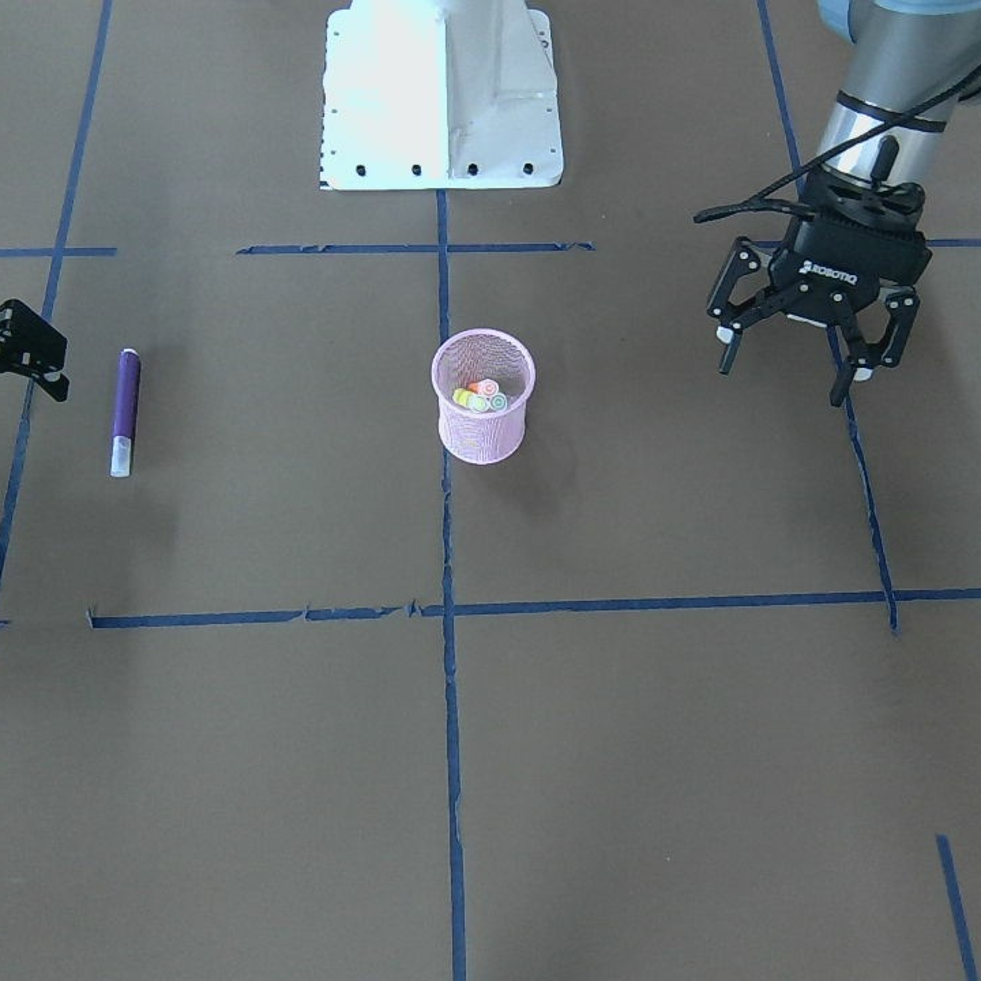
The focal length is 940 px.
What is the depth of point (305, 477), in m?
0.883
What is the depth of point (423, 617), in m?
0.829
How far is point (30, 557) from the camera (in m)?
0.837
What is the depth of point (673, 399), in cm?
93.1
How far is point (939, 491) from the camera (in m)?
0.902
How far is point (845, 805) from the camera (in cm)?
78.0
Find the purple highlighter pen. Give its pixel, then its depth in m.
(127, 409), 0.888 m
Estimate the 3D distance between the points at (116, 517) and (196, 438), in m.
0.102
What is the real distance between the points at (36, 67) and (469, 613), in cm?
81.5
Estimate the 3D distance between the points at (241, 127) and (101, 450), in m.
0.417
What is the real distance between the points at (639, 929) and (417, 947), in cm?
17.3
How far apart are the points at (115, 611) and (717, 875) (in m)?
0.552
